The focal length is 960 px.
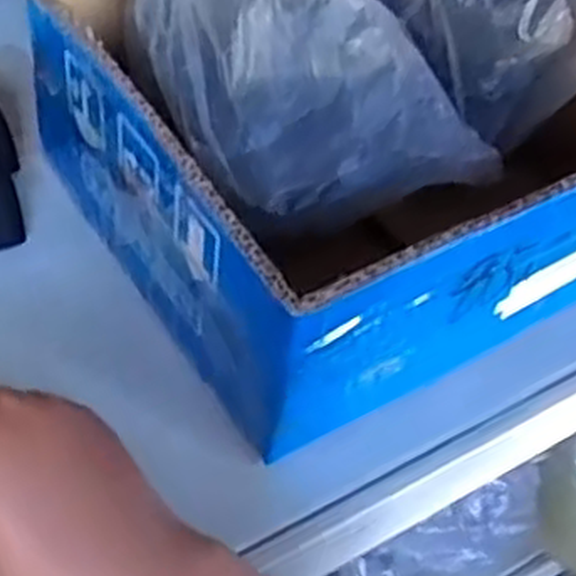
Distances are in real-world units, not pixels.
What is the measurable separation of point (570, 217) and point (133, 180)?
6.98 inches

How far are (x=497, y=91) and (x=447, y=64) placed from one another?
26mm

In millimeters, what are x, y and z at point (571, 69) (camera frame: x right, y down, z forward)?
(125, -96, 439)

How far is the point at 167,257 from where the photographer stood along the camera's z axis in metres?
0.398

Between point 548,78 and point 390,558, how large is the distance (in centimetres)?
38.0

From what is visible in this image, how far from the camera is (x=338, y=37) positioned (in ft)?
1.368

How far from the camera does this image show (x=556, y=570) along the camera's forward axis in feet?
2.383

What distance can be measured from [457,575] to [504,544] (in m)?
0.042

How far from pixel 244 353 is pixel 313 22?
0.478 feet

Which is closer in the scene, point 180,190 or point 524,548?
point 180,190

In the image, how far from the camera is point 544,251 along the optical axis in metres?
0.404

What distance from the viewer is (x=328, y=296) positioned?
12.96 inches

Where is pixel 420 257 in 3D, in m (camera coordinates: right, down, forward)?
(0.047, -0.010, 0.346)

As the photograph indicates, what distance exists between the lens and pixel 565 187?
380 mm

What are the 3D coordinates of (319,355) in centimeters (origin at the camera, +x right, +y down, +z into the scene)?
(1.1, 2.5, 35.0)

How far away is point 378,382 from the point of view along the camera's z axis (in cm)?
39.6

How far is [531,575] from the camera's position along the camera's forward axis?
72.7 cm

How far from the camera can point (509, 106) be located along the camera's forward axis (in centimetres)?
45.3

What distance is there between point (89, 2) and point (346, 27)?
0.370ft
